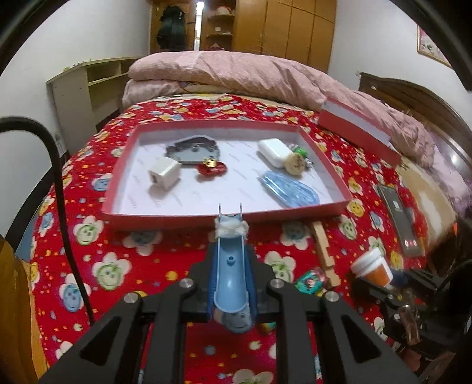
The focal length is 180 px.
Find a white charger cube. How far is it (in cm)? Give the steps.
Location: (164, 174)
Opposite edges: (157, 187), (172, 158)
Size in pixels = √((172 - 157)² + (187 - 158)²) = 33 px
True size ≈ 3.6 cm
Distance = focal length · true size / size in pixels = 180 · 3.6 / 33 = 19.6 cm
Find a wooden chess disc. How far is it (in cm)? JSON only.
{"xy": [295, 164], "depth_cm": 22.9}
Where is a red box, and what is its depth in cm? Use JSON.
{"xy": [177, 220], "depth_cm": 15.3}
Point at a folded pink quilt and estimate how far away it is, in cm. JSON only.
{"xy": [224, 71], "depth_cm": 60.8}
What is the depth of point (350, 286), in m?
0.148
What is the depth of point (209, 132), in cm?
27.2
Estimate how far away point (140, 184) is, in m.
0.203
